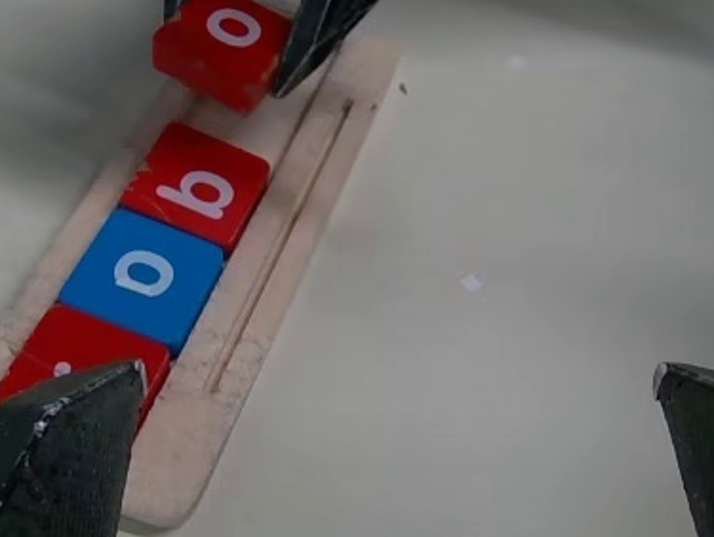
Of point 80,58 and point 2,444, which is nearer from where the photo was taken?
point 2,444

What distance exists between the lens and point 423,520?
6.69 inches

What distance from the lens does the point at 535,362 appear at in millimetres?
198

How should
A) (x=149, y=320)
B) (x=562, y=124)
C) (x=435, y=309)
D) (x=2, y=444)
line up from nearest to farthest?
(x=2, y=444), (x=149, y=320), (x=435, y=309), (x=562, y=124)

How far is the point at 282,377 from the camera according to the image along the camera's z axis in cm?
18.3

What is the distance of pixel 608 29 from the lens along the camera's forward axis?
10.94 inches

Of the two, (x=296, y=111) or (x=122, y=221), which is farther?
(x=296, y=111)

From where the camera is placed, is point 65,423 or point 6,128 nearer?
point 65,423

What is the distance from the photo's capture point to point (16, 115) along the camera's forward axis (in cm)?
21.2

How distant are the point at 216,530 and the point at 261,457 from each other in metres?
0.020

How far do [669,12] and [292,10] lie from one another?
14.4cm

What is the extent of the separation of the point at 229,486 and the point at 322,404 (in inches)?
1.19

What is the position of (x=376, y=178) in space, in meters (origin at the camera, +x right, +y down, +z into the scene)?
(0.005, -0.026, 0.221)

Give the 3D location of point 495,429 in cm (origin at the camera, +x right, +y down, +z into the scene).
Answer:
(3.4, 4.0, 18.6)

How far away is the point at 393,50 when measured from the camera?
0.245m

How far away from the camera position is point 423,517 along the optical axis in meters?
0.170

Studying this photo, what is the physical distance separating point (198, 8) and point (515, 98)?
4.13 inches

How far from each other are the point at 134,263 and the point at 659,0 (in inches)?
8.80

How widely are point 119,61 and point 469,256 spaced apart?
0.120 meters

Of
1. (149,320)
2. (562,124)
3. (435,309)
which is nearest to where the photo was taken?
(149,320)

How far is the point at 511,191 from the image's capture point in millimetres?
229

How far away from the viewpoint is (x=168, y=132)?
207 mm

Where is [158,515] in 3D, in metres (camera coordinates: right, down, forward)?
(-0.043, 0.053, 0.158)
